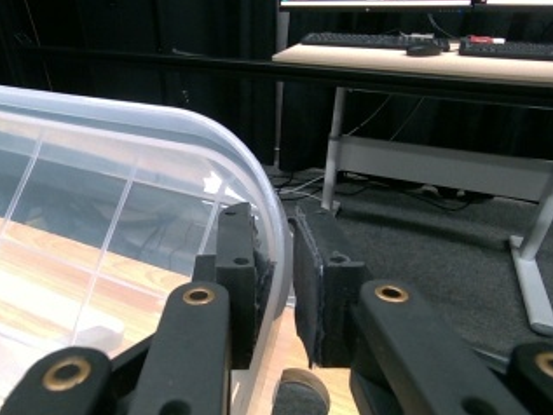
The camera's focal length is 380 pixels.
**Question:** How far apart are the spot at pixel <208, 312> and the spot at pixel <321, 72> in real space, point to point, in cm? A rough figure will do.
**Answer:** 98 cm

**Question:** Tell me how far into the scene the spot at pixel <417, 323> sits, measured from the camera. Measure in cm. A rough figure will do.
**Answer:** Roughly 7 cm.

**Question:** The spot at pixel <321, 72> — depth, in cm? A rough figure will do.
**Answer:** 97 cm.

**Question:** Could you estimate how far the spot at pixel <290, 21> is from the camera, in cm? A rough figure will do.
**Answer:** The spot at pixel <290, 21> sits about 160 cm away.

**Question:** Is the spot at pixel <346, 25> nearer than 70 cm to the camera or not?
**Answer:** no

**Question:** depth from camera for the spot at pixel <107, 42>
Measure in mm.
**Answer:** About 1329 mm from the camera.

